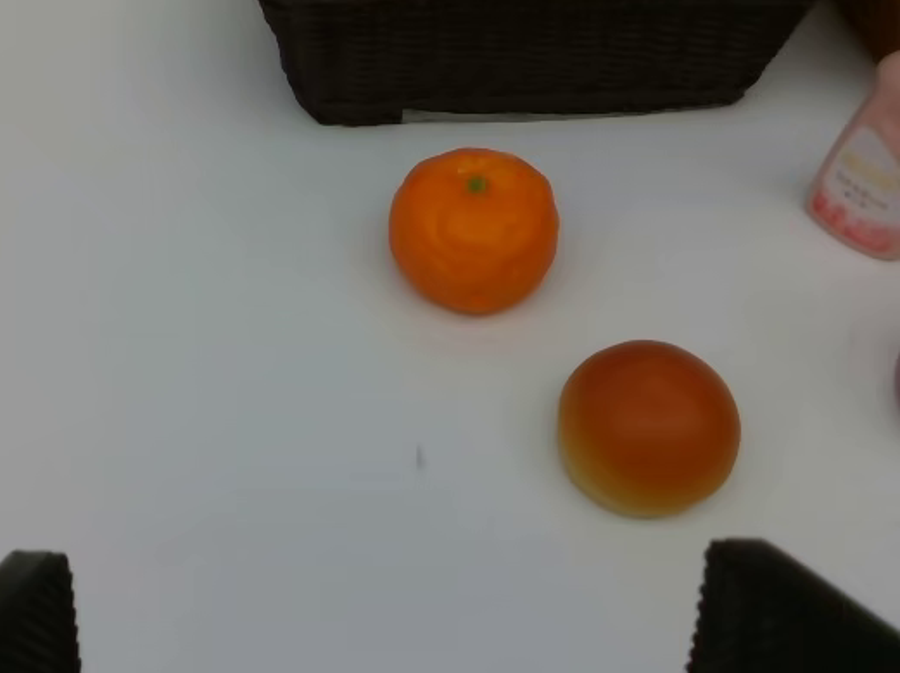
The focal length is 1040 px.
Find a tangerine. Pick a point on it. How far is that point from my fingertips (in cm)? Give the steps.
Where the fingertips would meet: at (385, 579), depth ≈ 12.4 cm
Tangerine: at (472, 230), depth ≈ 41.2 cm
Forward = object depth − fingertip depth = 41.2 − 12.4 = 28.8 cm
Right of the fingertips ≈ 4.2 cm
Down from the fingertips ≈ -6.7 cm
Total distance = √(forward² + right² + down²) = √(28.8² + 4.2² + (-6.7)²) = 29.9 cm
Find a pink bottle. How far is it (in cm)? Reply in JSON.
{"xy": [857, 182], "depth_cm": 43.7}
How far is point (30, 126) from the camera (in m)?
0.50
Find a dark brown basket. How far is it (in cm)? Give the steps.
Position in the image: (538, 7)
Edges: (265, 14), (805, 14)
Span in pixels = 805 − 265 = 540 px
Actual span ≈ 23.2 cm
Distance = focal length × actual span ÷ span in pixels = 1040 × 23.2 ÷ 540 = 44.7 cm
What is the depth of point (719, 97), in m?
0.50
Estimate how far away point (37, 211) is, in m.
0.47
